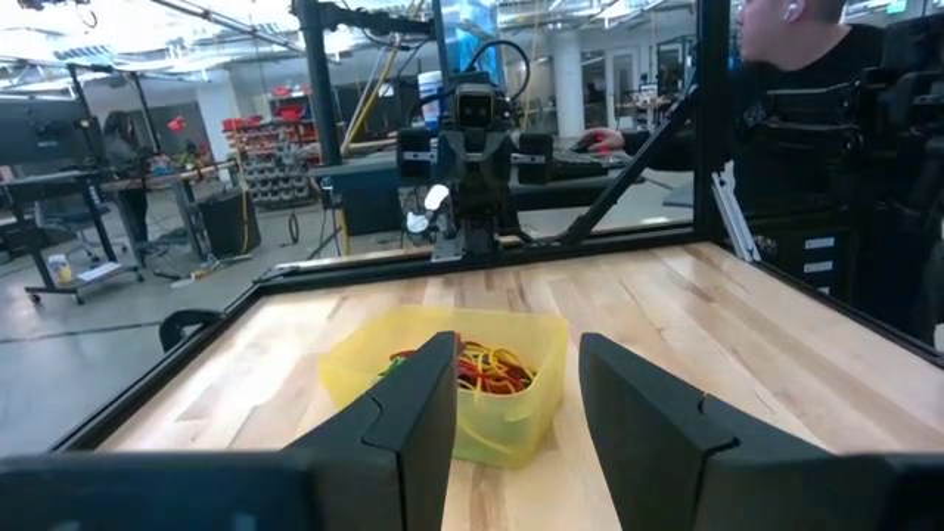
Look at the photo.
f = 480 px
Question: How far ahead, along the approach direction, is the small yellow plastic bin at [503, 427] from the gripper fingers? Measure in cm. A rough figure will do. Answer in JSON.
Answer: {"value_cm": 13}

